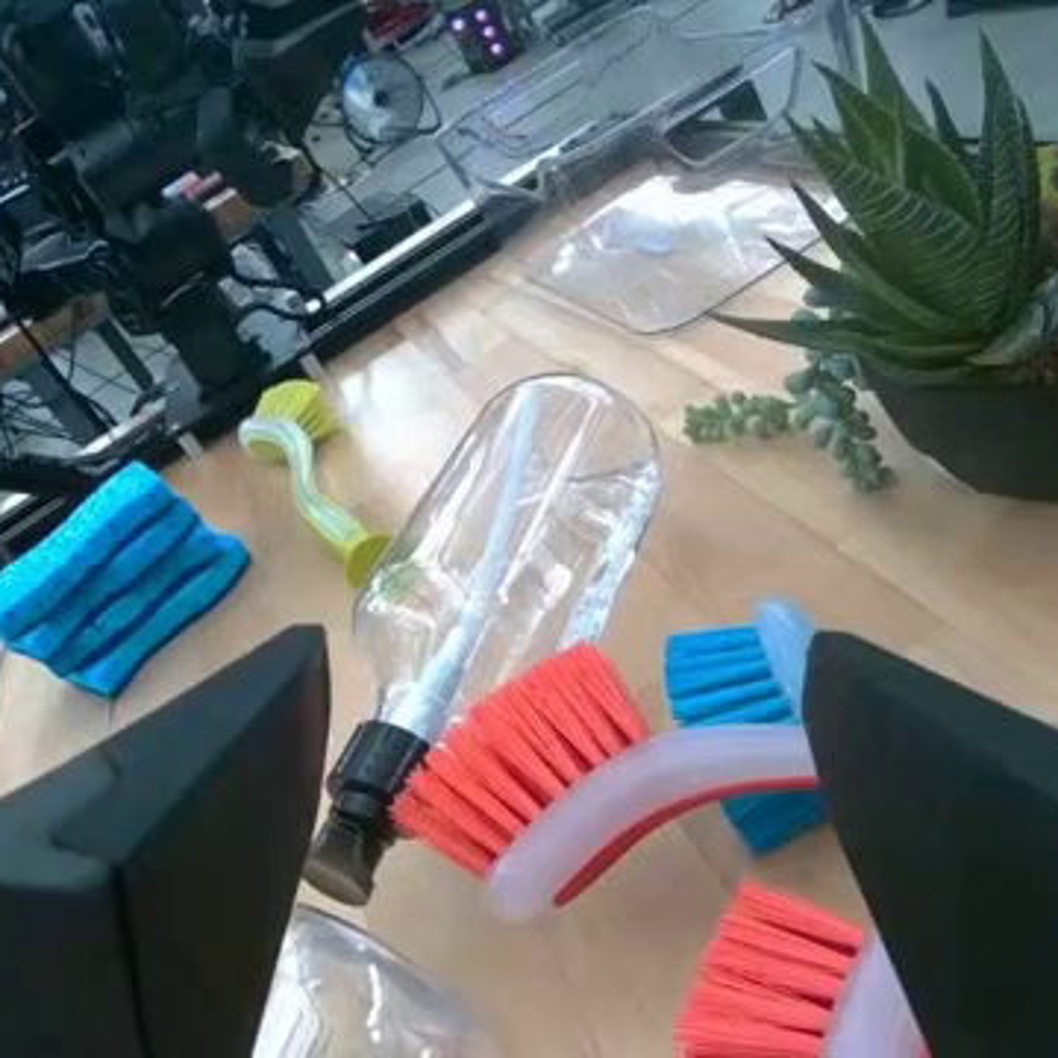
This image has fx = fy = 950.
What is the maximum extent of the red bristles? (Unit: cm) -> 6.7
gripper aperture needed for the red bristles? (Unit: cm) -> 3.3
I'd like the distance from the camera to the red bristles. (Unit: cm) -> 23.7
